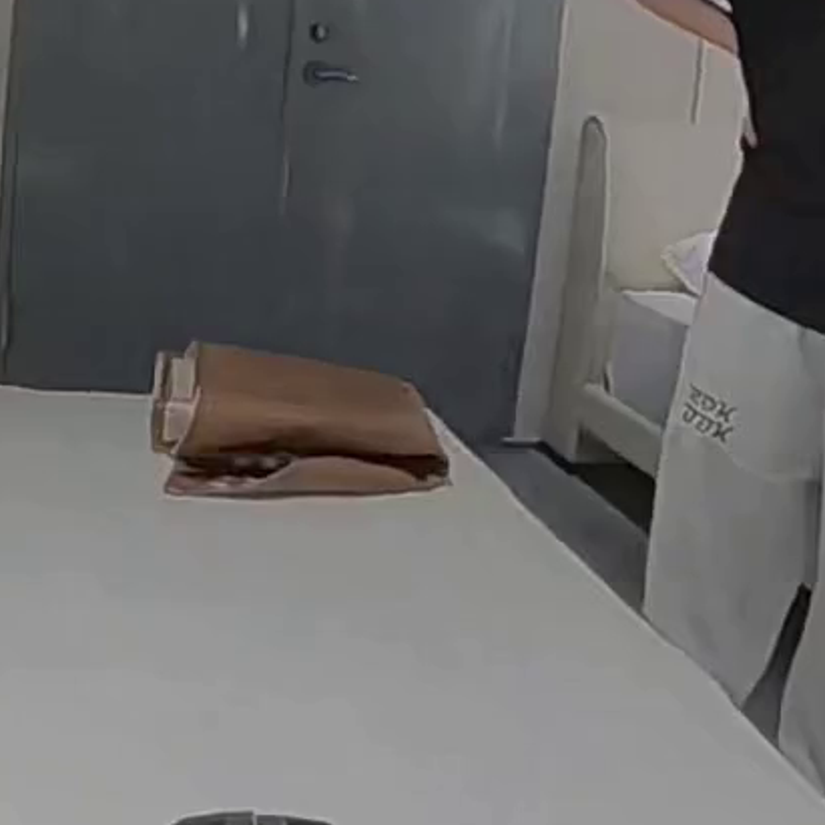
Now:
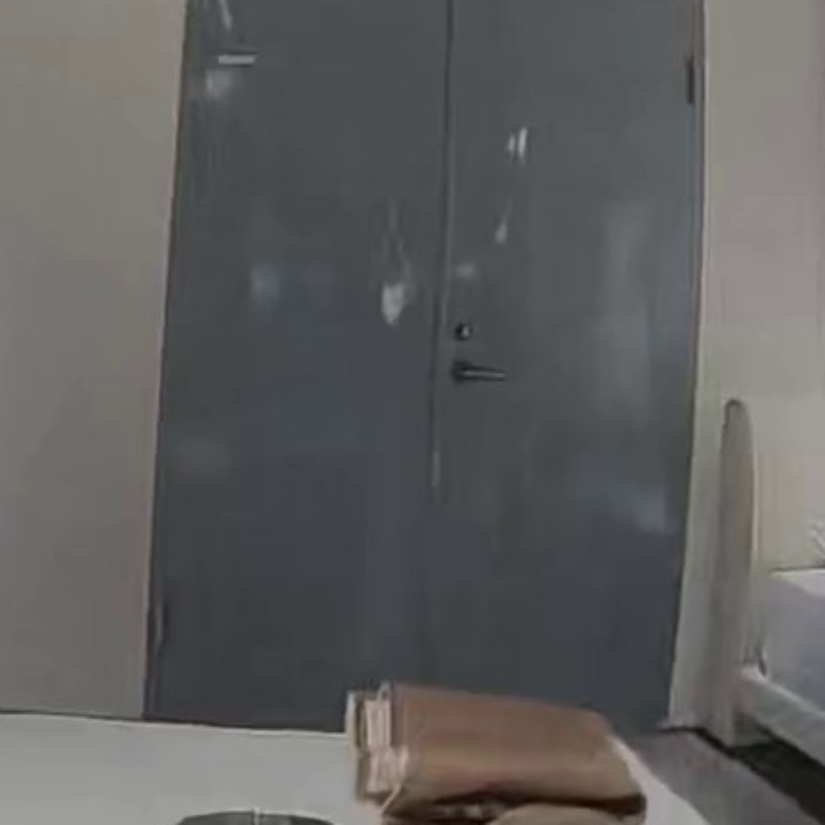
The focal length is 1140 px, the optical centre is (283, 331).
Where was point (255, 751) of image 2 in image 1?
[61, 412]
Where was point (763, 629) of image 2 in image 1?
[608, 346]
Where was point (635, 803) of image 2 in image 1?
[435, 463]
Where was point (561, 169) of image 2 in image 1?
out of view
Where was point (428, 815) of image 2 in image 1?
[218, 463]
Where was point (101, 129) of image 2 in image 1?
out of view
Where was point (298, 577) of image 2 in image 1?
[145, 279]
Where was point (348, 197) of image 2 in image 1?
out of view
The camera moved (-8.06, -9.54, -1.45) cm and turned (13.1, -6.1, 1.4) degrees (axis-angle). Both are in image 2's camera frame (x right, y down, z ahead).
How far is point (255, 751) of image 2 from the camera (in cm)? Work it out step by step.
Same point in image 1: (61, 412)
Lens distortion: too large to triangulate
Depth ~ 125.0 cm
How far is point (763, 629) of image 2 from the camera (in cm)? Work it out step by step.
Same point in image 1: (608, 346)
Lens distortion: too large to triangulate
Depth ~ 273.2 cm
